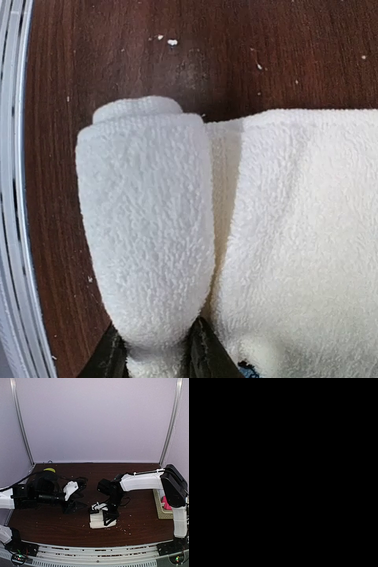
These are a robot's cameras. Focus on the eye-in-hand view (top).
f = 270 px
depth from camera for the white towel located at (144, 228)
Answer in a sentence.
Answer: The distance from the camera to the white towel located at (144, 228) comes out to 7.0cm.
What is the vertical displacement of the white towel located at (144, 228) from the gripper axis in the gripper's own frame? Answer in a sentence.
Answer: The up/down offset of the white towel located at (144, 228) from the tool axis, in the tool frame, is 4.9cm up.
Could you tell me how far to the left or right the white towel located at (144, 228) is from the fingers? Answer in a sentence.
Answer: Relative to the jaws, the side-to-side position of the white towel located at (144, 228) is 0.4cm left.
